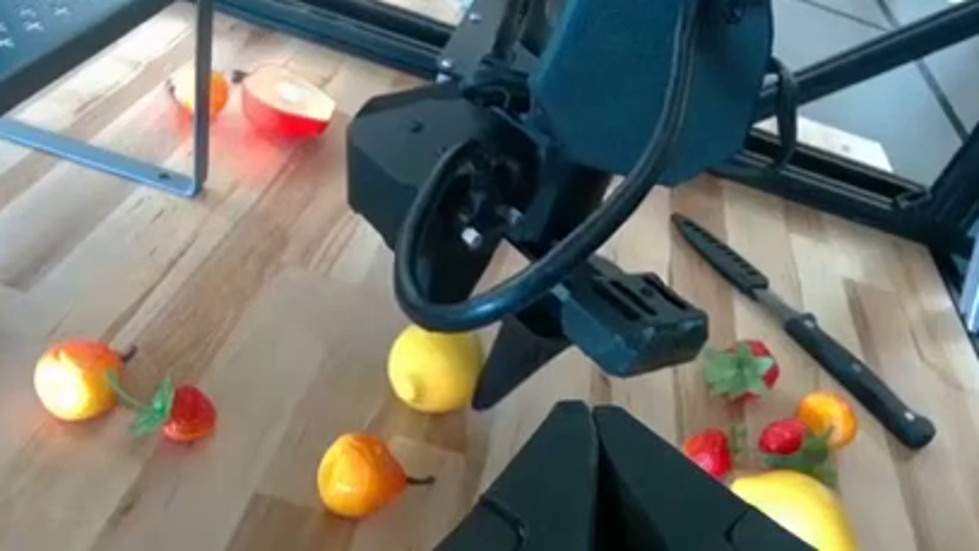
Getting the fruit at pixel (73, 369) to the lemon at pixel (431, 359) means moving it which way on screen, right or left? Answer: Right.
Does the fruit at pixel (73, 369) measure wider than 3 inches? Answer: No.
